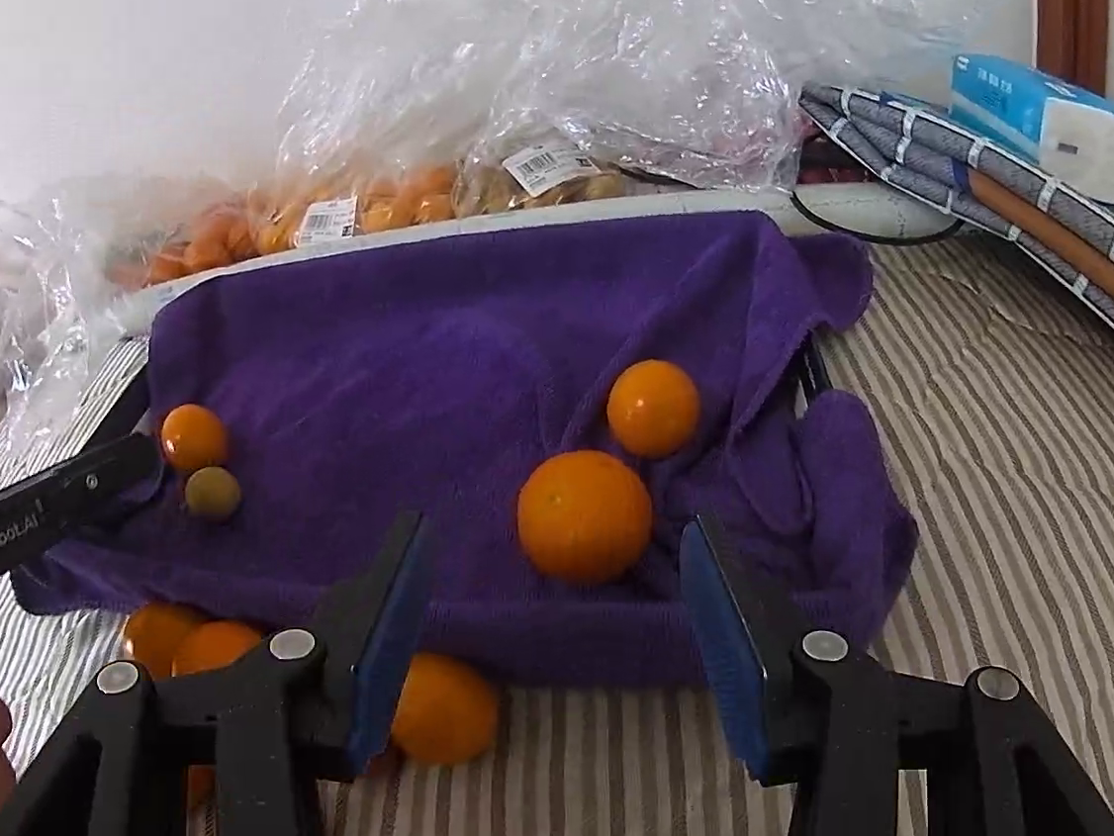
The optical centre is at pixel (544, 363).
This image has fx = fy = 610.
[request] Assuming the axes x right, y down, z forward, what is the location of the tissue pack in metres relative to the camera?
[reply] 0.271, -0.138, 0.240
